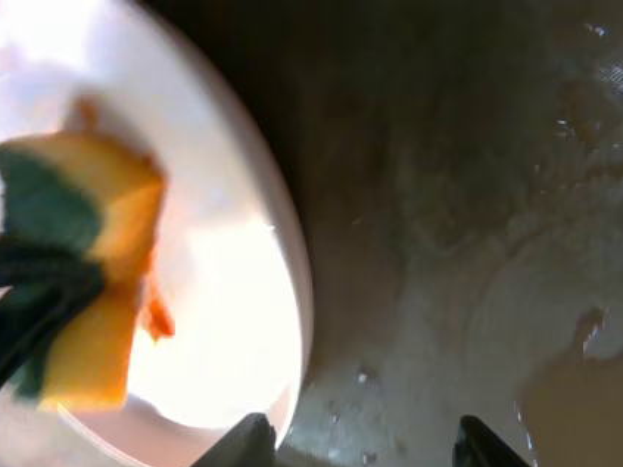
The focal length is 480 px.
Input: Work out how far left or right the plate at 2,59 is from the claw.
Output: left: 4.9 in
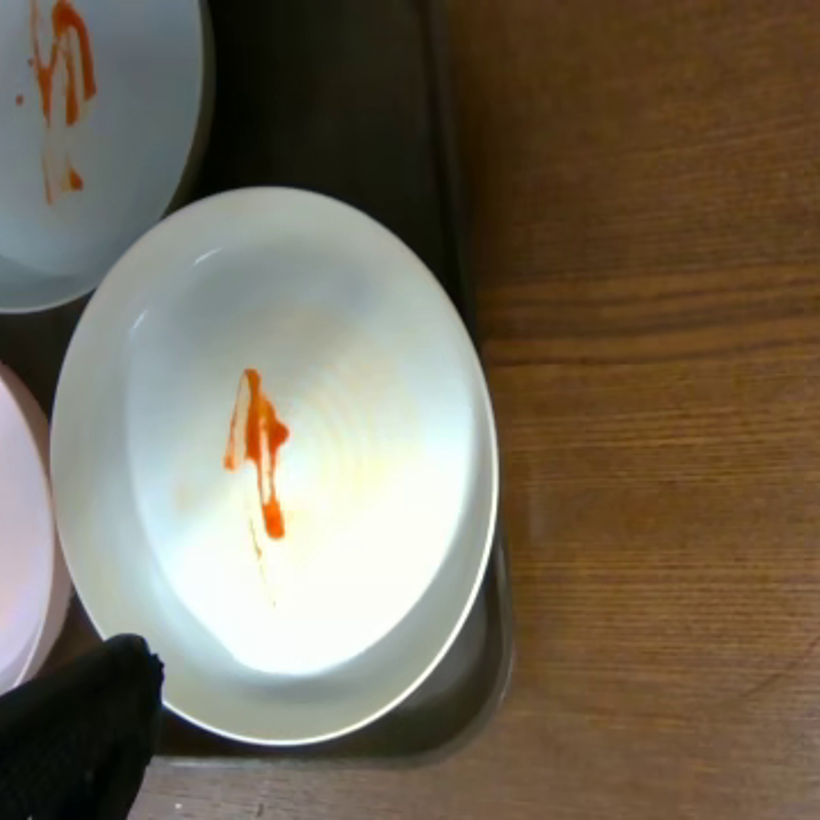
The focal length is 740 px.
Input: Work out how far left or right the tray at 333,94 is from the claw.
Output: left: 2.6 in
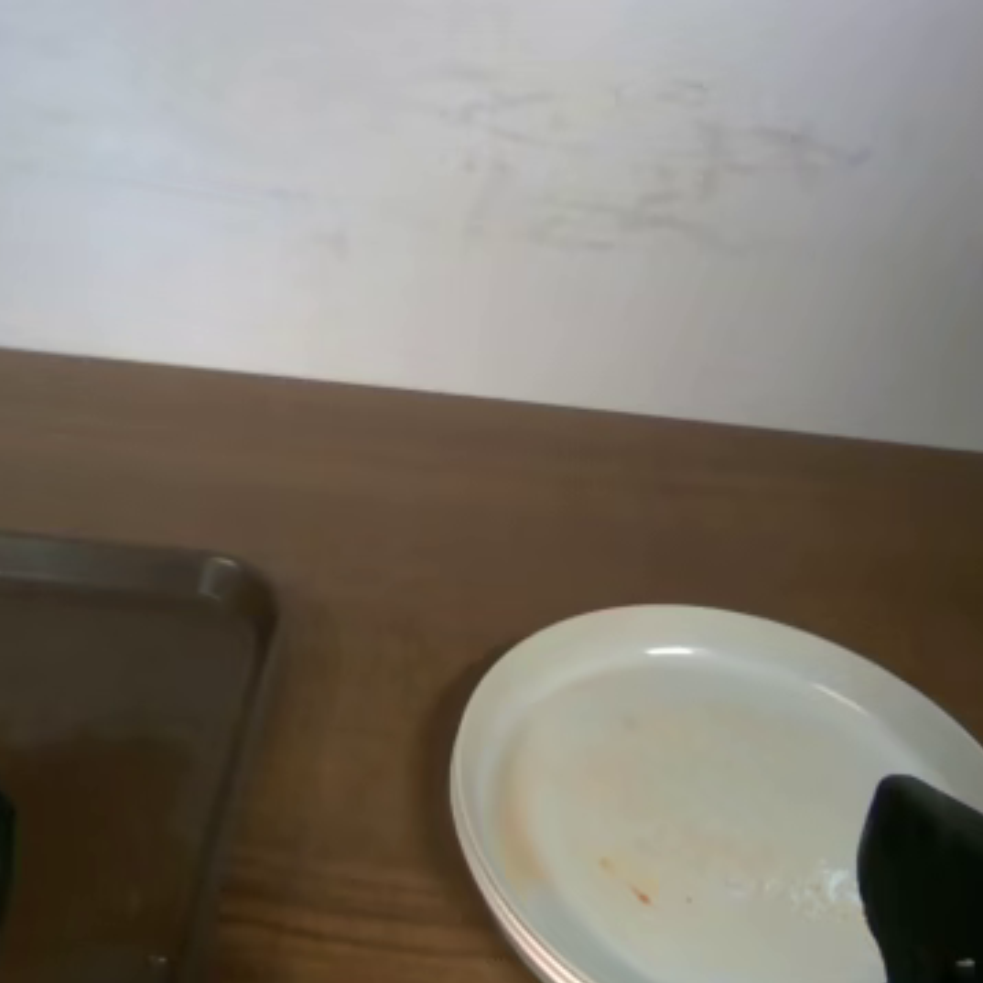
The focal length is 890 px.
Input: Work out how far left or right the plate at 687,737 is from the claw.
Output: right: 3.7 in
